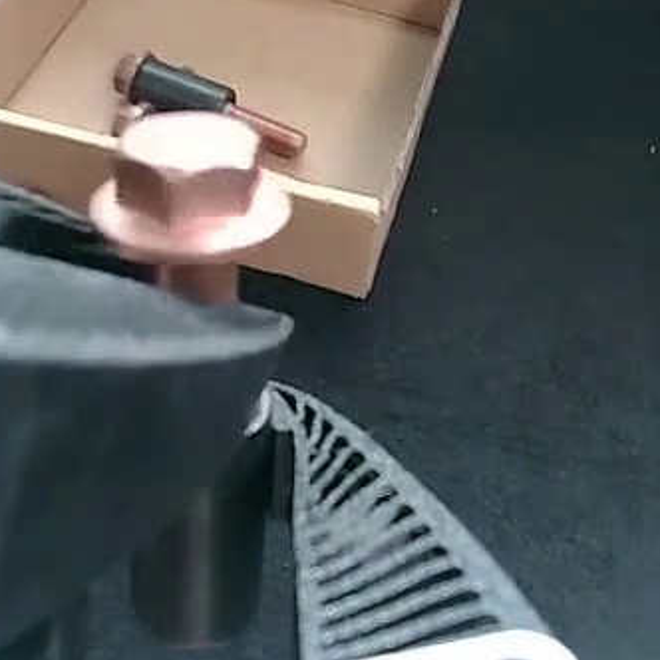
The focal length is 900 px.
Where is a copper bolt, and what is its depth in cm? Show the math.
Pixel: (187, 199)
Endpoints: (118, 148), (260, 242)
Size in the image = √((260 - 118)² + (242 - 148)²) = 170 px
Real size ≈ 1.7 cm
Distance from the camera = focal length · real size / size in the image = 900 · 1.7 / 170 = 9.0 cm
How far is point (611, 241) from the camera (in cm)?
30.8
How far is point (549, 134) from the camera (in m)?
0.344
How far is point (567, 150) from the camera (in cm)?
33.8
